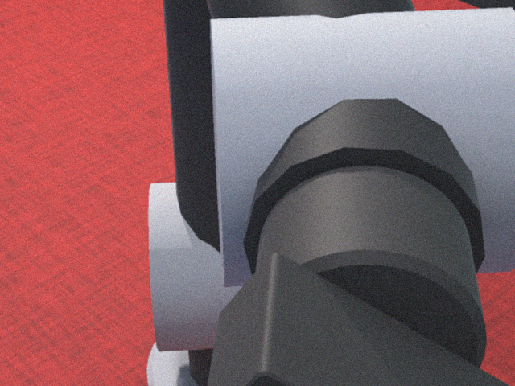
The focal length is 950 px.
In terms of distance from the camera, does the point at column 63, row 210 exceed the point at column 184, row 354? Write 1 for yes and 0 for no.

1

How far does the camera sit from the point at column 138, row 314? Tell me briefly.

The point at column 138, row 314 sits 0.757 meters from the camera.

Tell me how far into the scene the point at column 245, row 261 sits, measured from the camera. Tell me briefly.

From the viewpoint of this photo, the point at column 245, row 261 is 0.351 meters away.

